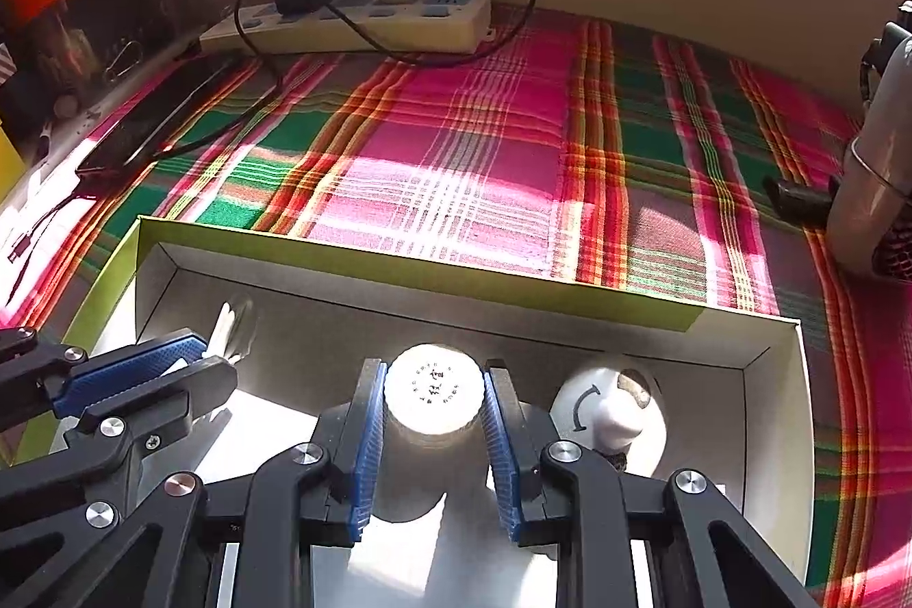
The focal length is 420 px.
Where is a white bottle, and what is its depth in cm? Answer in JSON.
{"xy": [433, 391], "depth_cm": 10.9}
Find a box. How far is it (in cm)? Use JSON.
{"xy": [405, 261], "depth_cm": 11.8}
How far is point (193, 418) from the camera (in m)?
0.108
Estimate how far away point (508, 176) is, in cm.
18.6
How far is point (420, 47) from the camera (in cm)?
26.6
